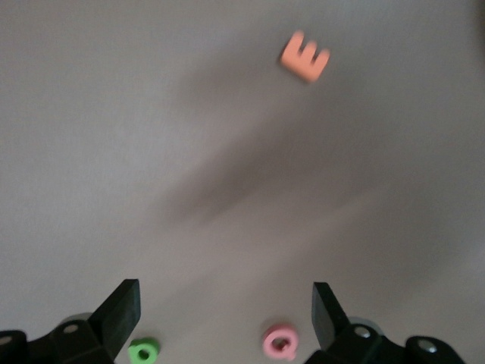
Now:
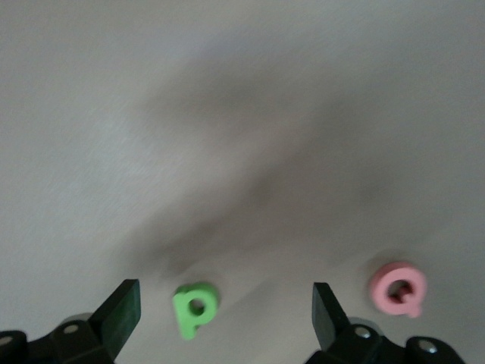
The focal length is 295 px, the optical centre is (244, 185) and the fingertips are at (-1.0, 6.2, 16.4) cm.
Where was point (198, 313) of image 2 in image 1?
[144, 358]
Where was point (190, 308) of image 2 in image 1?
[139, 354]
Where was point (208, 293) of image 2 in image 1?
[151, 345]
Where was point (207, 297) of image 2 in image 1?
[151, 348]
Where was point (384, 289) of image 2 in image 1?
[269, 343]
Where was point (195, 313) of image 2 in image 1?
[142, 358]
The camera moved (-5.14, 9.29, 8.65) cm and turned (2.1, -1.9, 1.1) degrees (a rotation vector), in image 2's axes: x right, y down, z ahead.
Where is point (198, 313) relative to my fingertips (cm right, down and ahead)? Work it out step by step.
In image 1: (144, 358)
Lens distortion: small
Corrected for the turn = (144, 358) rotated by (-2.1, 1.9, -1.1) degrees = (156, 373)
Parallax in y = 373 - 313 = 60 px
Pixels from centre = 373 - 185 = 188 px
Depth = (focal length * move down - pixels from centre * move ahead) / parallax = (295 * 9.29 - 188 * 8.65) / 60 = (2740.55 - 1626.2) / 60 = 1114.35 / 60 = 18.6 cm
Right of the camera = (x - centre x) * depth / focal length = (198 - 244) * 18.6 / 295 = -2.9 cm
Down from the camera = (y - centre y) * depth / focal length = (313 - 185) * 18.6 / 295 = 8.1 cm
From the fingertips = (right, down, depth) - fingertips = (-2.9, 8.1, 18.6) - (-1.0, 6.2, 16.4) = (-1.9, 1.9, 2.2) cm
Between the fingers? no
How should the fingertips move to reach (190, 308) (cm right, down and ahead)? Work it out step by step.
In image 1: (139, 354)
Lens distortion: small
Corrected for the turn = (139, 354) rotated by (-2.1, 1.9, -1.1) degrees = (151, 369)
Parallax in y = 369 - 308 = 61 px
Pixels from centre = 369 - 185 = 184 px
Depth = (focal length * move down - pixels from centre * move ahead) / parallax = (295 * 9.29 - 184 * 8.65) / 61 = (2740.55 - 1591.6) / 61 = 1148.95 / 61 = 18.8 cm
Right of the camera = (x - centre x) * depth / focal length = (190 - 244) * 18.8 / 295 = -3.4 cm
Down from the camera = (y - centre y) * depth / focal length = (308 - 185) * 18.8 / 295 = 7.8 cm
From the fingertips = (right, down, depth) - fingertips = (-3.4, 7.8, 18.8) - (-1.0, 6.2, 16.4) = (-2.4, 1.6, 2.4) cm
Between the fingers? no
